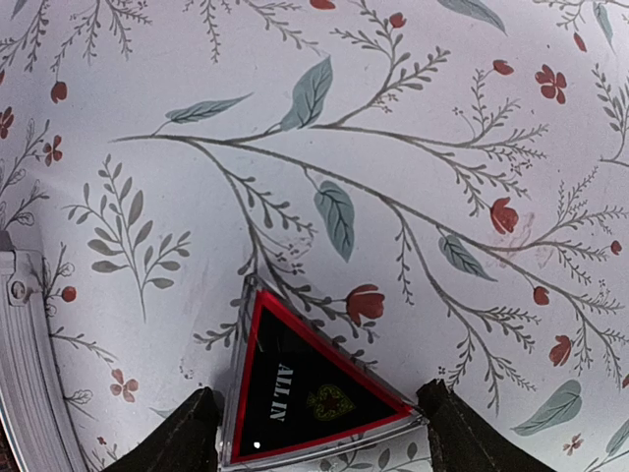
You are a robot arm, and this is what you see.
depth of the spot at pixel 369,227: 9.7 cm
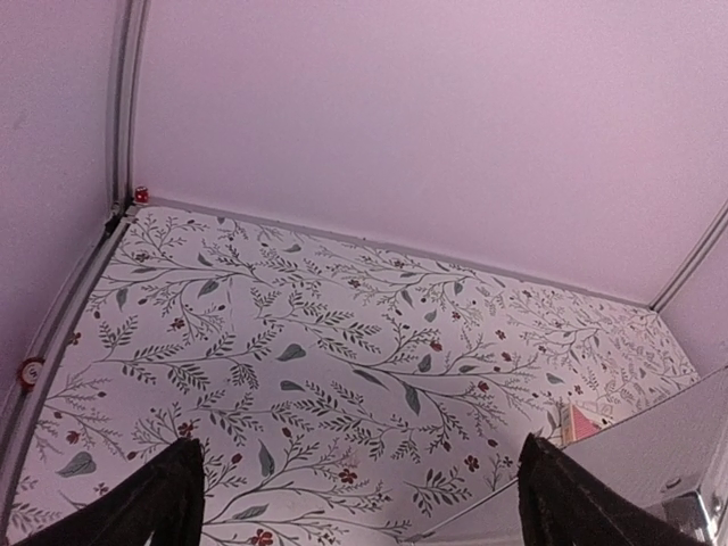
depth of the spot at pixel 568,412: 40.4 cm
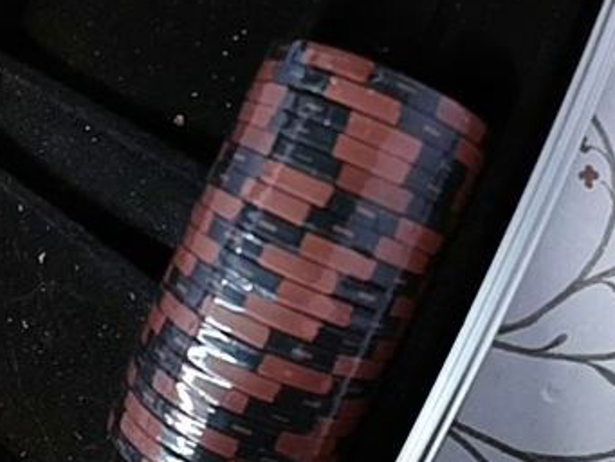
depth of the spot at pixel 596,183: 10.7 cm
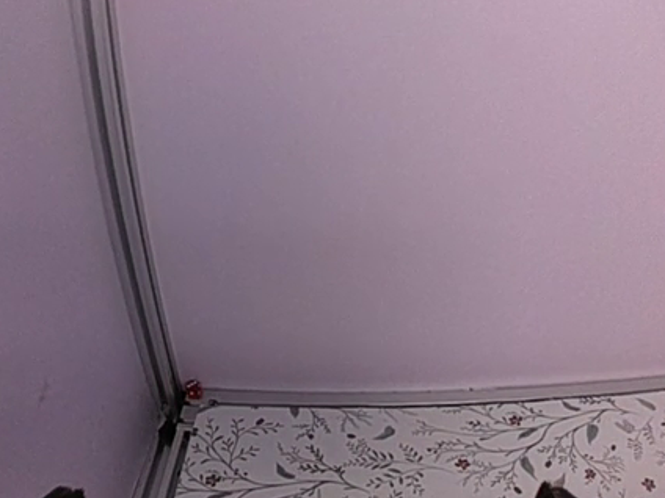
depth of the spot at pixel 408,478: 50.8 cm
